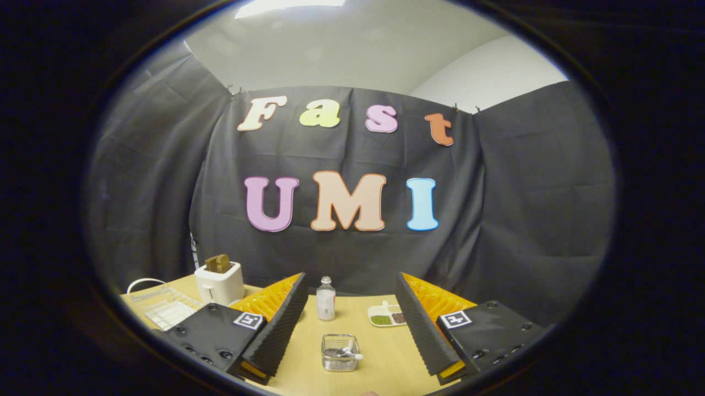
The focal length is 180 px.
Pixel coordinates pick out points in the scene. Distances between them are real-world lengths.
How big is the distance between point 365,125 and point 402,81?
5.480ft

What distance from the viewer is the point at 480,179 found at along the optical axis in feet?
2.915

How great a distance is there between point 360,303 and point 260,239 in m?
0.575

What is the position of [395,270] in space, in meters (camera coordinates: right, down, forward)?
(0.187, 0.354, 0.790)

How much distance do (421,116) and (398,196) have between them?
2.143ft

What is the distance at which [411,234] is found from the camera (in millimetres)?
828

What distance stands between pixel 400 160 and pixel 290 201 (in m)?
0.606

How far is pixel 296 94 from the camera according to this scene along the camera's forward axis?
94.7 cm

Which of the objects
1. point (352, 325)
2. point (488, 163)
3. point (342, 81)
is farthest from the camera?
point (342, 81)

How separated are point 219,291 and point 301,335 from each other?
0.287 metres

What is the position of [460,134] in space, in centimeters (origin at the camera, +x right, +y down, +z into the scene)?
(69.0, -54.0, 96.8)

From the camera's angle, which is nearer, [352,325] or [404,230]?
[352,325]

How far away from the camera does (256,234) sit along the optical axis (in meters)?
0.788

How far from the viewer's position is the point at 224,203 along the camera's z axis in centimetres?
78.8

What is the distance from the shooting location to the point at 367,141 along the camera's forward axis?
0.913 meters

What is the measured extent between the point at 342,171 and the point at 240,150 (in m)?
0.626

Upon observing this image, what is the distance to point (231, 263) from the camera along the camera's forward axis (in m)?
0.531

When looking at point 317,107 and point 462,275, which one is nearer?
point 462,275

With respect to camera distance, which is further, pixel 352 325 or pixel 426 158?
pixel 426 158

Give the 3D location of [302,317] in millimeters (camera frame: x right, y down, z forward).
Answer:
(-181, 435, 475)

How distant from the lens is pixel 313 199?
2.750 feet

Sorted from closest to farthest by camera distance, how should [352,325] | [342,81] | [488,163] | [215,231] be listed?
[352,325] → [215,231] → [488,163] → [342,81]

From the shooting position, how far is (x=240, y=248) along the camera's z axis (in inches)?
30.20
